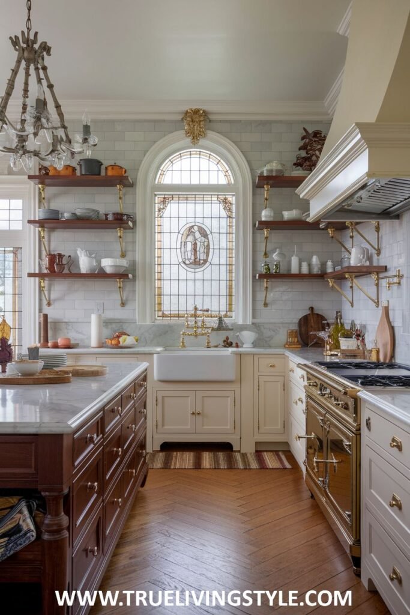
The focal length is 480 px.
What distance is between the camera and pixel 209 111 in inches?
194

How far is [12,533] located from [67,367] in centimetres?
134

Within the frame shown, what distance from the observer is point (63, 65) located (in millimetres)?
4160

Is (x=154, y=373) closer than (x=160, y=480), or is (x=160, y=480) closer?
(x=160, y=480)

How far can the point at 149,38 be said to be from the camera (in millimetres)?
3754

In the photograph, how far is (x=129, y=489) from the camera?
9.21 feet

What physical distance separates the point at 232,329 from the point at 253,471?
1.51 m

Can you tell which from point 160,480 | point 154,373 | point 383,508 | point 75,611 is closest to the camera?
point 75,611

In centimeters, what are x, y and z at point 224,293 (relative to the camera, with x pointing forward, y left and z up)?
(511, -20, 14)

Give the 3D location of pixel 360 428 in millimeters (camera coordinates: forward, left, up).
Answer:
(2277, -732, -569)

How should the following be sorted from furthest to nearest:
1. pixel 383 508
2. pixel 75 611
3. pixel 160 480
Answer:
pixel 160 480 > pixel 383 508 > pixel 75 611

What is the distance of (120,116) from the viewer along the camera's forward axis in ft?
16.3

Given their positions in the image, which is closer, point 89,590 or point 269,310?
point 89,590

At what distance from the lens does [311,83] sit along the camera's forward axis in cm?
448

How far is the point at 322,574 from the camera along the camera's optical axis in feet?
7.65

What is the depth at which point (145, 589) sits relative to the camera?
2195 millimetres

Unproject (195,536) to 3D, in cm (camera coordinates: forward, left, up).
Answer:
(274, 5, -129)

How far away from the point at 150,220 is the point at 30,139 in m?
1.36

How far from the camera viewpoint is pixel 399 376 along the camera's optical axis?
2.60 meters

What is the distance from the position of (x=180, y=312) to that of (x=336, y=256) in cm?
171

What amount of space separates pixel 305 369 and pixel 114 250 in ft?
8.26

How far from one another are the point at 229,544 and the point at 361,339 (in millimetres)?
2010

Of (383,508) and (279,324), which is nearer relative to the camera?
(383,508)
